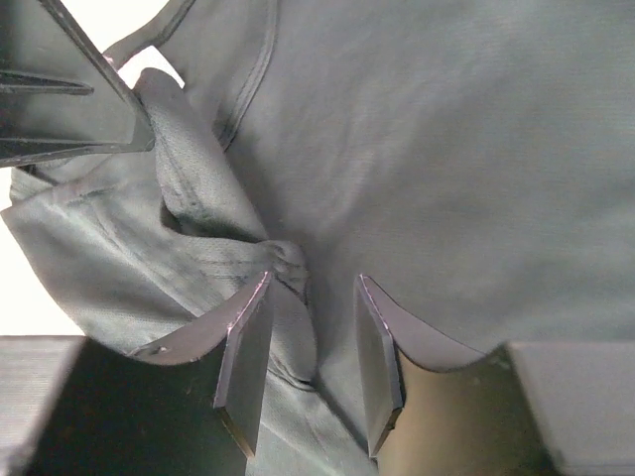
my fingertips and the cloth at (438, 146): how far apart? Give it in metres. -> Around 0.077 metres to the cloth at (438, 146).
